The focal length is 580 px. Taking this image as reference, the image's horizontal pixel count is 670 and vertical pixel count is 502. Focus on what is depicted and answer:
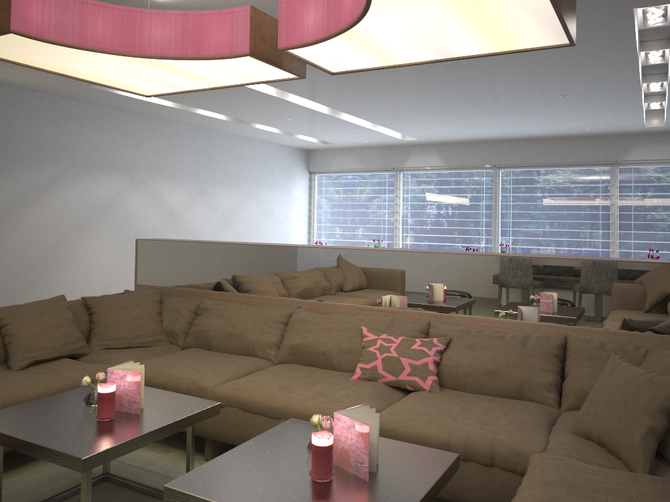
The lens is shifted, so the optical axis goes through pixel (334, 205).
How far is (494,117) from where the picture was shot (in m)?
7.28

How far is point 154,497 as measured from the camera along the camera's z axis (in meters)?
2.41

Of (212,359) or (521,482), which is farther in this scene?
(212,359)

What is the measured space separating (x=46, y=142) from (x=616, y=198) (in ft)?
25.2

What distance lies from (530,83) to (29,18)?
4.44 meters

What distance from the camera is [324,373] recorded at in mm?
2902

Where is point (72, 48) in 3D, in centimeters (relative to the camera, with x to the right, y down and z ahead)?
(-116, -69, 255)

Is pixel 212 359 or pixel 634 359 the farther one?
pixel 212 359

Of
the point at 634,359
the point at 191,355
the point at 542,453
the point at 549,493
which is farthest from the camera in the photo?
the point at 191,355

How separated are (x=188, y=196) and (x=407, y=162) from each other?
12.8 ft

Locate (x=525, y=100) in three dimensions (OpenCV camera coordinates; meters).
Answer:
(2.06, -1.14, 6.28)

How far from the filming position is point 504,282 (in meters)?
2.91

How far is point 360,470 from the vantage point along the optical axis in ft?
5.59

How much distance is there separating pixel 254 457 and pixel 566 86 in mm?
4910

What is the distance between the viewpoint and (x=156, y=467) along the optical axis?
270 cm

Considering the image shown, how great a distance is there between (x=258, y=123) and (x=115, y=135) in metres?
1.92

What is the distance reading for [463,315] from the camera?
9.85ft

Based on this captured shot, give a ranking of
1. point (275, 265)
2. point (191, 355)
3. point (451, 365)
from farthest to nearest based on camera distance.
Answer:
1. point (275, 265)
2. point (191, 355)
3. point (451, 365)

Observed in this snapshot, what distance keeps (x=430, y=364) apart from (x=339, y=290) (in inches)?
33.5

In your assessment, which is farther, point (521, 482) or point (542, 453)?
point (542, 453)

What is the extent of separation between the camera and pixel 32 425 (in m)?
2.08

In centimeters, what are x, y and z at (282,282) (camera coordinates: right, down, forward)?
(-32, 47, 355)

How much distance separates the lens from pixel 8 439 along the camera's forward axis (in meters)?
1.98
